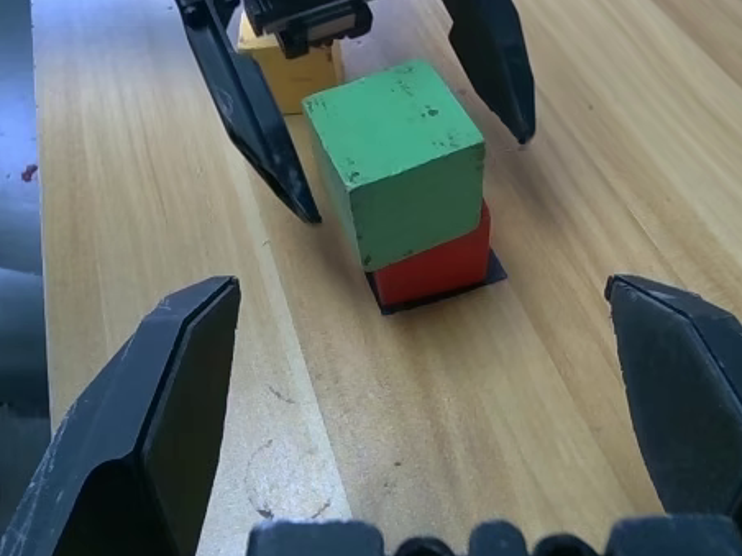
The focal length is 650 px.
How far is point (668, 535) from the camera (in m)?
0.060
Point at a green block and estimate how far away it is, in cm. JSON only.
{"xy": [399, 145], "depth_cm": 17.9}
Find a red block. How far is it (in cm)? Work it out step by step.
Position in the image: (453, 266)
Edge pixels: (384, 304), (488, 238)
Size in the image = √((488 - 384)² + (304 - 238)²) = 123 px
Physical size ≈ 4.5 cm
Distance from the camera = focal length · physical size / size in the image = 650 · 4.5 / 123 = 23.8 cm
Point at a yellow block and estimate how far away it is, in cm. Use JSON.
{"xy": [316, 71], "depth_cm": 28.4}
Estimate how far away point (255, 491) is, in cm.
20.3
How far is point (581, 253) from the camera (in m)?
0.245
